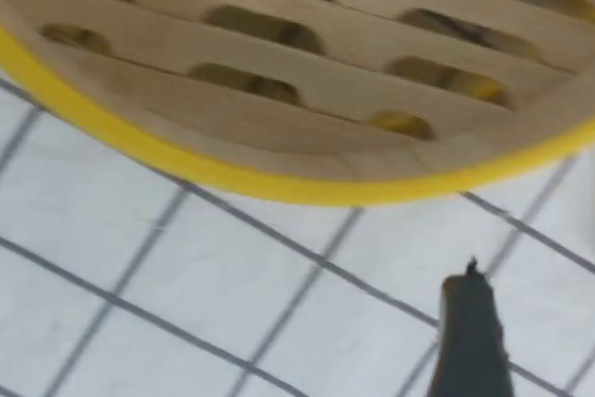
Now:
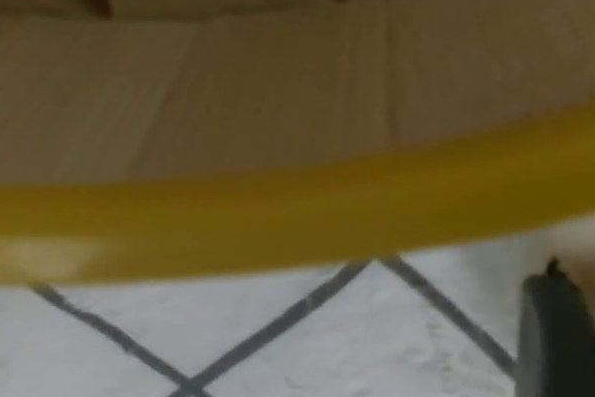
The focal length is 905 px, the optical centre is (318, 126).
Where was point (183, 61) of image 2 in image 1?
[486, 137]
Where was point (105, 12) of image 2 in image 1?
[433, 138]
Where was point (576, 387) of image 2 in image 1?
on the gripper
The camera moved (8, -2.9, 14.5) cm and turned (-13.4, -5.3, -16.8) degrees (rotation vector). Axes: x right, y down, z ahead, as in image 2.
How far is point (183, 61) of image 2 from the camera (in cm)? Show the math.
In image 1: (486, 137)
Lens distortion: small
Without the rotation = (486, 137) rotated by (13.4, 5.3, 16.8) degrees = (598, -14)
Shift in x = 598 - 183 = 415 px
Pixels from centre = 598 - 318 = 280 px
Depth = (focal length * move right - pixels from centre * move ahead) / shift = (905 * 8 - 280 * 14.5) / 415 = (7240 - 4060) / 415 = 3180 / 415 = 7.7 cm
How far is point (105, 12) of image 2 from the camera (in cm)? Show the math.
In image 1: (433, 138)
Lens distortion: small
Without the rotation = (433, 138) rotated by (13.4, 5.3, 16.8) degrees = (545, -28)
Shift in x = 545 - 105 = 440 px
Pixels from centre = 545 - 318 = 227 px
Depth = (focal length * move right - pixels from centre * move ahead) / shift = (905 * 8 - 227 * 14.5) / 440 = (7240 - 3291.5) / 440 = 3948.5 / 440 = 9.0 cm
